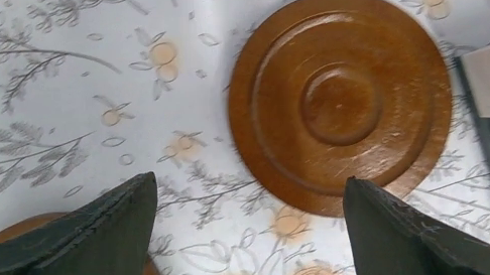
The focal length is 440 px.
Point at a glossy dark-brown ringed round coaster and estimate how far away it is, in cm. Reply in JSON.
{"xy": [340, 92], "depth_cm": 21.4}
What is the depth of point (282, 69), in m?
0.212
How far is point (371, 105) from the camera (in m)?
0.215
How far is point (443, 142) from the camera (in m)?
0.214
